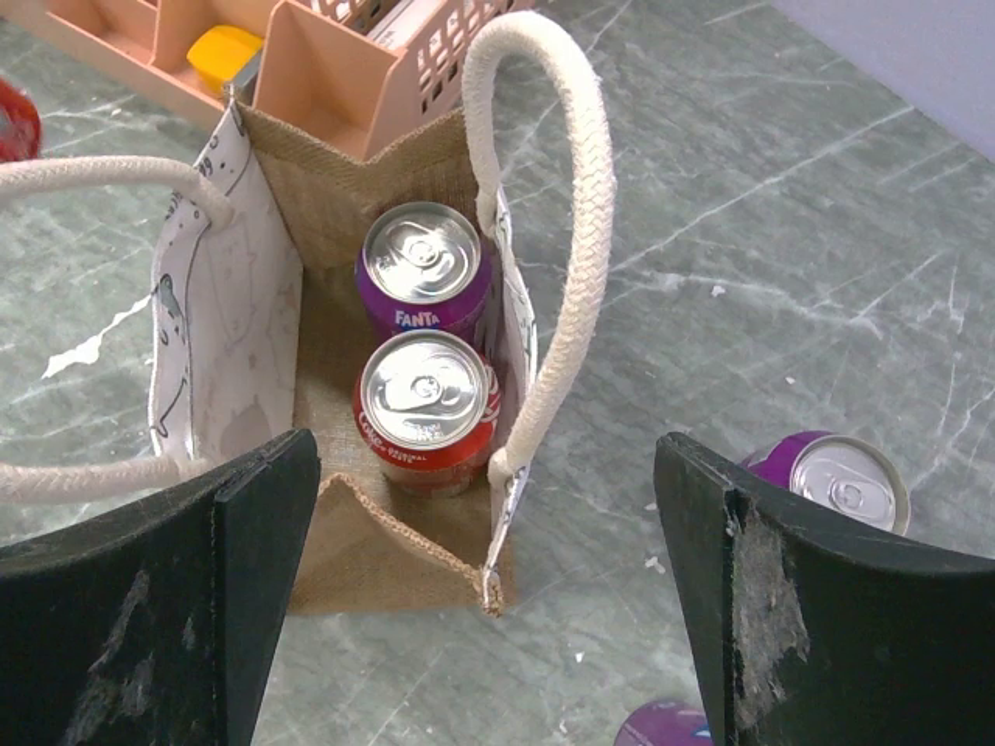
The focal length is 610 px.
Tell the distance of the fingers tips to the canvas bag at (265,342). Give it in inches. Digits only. 9.1
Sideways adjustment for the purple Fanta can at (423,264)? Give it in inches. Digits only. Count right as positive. -1.4
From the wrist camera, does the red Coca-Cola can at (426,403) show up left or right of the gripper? left
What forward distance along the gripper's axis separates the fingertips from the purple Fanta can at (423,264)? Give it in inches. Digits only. 5.2
